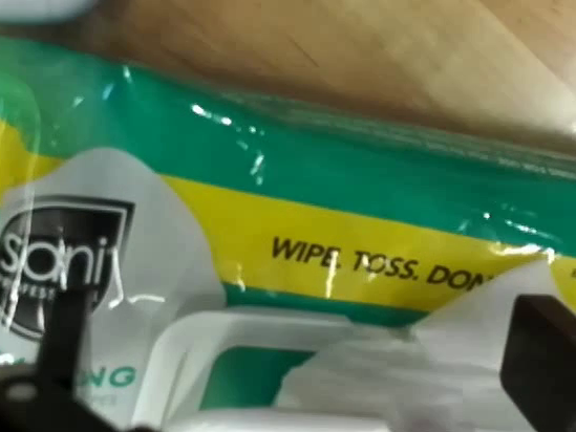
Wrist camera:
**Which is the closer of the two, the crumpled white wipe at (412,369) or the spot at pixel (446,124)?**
The crumpled white wipe at (412,369) is nearer the lens.

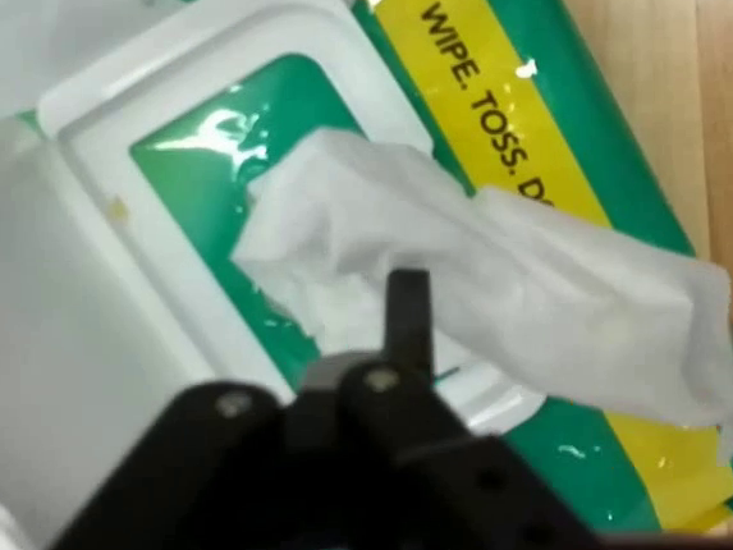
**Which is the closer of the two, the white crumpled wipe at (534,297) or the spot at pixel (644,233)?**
The white crumpled wipe at (534,297) is nearer the lens.

